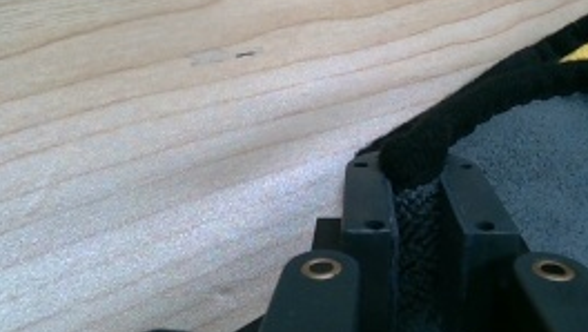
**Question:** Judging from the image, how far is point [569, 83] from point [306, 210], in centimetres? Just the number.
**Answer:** 7.7

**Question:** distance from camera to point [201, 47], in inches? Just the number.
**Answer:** 5.1

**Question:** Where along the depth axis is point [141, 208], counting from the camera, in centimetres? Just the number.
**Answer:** 10.4

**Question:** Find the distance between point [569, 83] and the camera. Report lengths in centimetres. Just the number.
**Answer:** 11.9

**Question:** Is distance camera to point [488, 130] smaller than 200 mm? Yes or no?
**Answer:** Yes.

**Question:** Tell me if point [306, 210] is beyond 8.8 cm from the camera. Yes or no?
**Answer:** Yes.

